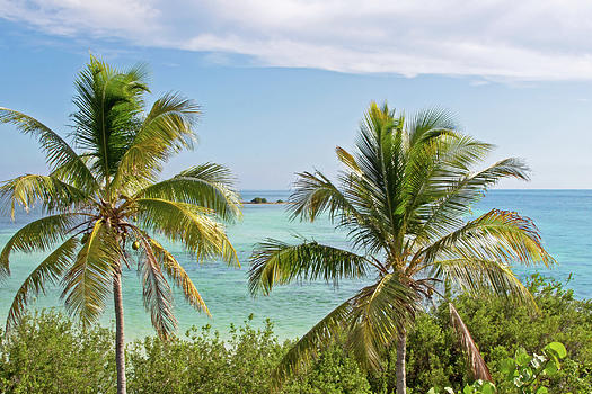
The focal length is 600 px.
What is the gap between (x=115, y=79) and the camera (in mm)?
9812

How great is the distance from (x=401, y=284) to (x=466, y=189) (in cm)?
204

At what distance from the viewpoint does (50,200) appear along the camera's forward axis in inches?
385

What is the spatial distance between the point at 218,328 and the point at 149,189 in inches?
732

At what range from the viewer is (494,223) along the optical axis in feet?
32.1

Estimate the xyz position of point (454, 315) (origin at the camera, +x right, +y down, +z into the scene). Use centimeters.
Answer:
(275, 206, 1027)

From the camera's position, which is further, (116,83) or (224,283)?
(224,283)

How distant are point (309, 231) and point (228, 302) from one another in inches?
1291

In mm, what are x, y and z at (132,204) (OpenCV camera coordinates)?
(-2652, 127, 9918)

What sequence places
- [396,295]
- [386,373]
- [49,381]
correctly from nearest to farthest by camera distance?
[396,295] < [49,381] < [386,373]

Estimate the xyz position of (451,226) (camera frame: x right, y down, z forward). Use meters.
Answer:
(2.73, 0.53, 10.45)

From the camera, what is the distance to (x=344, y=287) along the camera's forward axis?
39613mm

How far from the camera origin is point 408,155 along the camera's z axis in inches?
407

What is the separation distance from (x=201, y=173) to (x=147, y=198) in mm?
1012

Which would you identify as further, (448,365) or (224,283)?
(224,283)

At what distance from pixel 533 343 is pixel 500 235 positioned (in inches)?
290

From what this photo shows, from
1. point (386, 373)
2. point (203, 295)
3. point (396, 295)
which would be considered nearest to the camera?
point (396, 295)

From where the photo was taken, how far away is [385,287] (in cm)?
937

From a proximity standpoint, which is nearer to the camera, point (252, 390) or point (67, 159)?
point (67, 159)

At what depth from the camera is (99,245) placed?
9233 mm

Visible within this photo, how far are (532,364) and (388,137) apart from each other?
6.78m

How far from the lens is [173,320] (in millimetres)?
10191

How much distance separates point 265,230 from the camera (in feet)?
230
